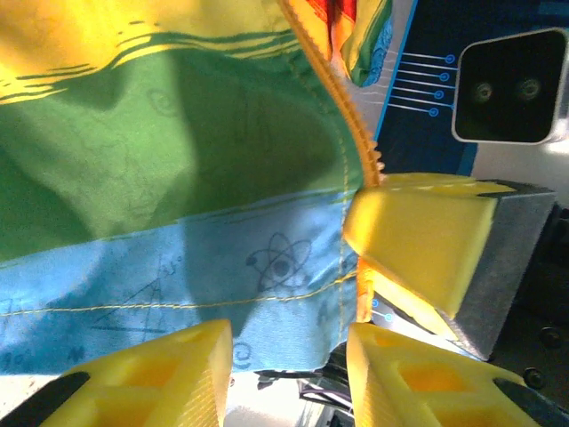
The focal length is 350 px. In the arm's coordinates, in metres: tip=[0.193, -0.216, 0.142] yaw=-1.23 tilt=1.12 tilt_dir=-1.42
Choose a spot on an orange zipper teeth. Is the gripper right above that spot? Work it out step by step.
Orange zipper teeth: pixel (366, 144)
Going straight down, the gripper lands at: (17, 216)
Gap right in the image ≈ 0.044 m
Gap up in the image ≈ 0.040 m
Image right, in the arm's axes = (cos(yaw), sin(yaw)) = (cos(-1.23), sin(-1.23)) = (0.334, -0.942)
Image up, in the arm's axes = (-sin(yaw), cos(yaw)) = (0.942, 0.334)
Move = gap right × image right + gap up × image up = 0.044 × (0.334, -0.942) + 0.040 × (0.942, 0.334) = (0.052, -0.028) m
Target = tip + move = (0.193, -0.216) + (0.052, -0.028) = (0.245, -0.244) m
Distance to move = √(0.052² + (-0.028)²) = 0.059 m
Lined up (within 0.02 m)? 0.059 ≥ 0.02, so no
